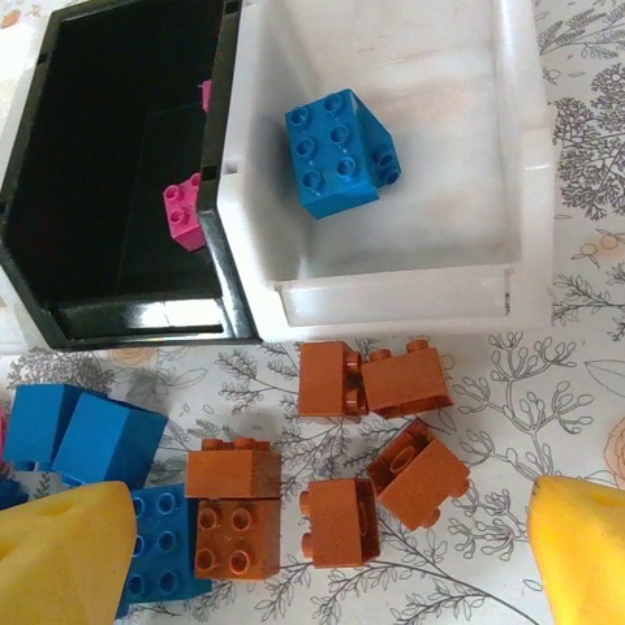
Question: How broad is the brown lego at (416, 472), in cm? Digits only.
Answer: 3.1

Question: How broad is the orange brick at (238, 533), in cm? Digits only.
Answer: 3.5

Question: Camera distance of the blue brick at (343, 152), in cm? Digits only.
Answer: 22.0

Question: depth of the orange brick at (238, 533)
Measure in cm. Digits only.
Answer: 21.4

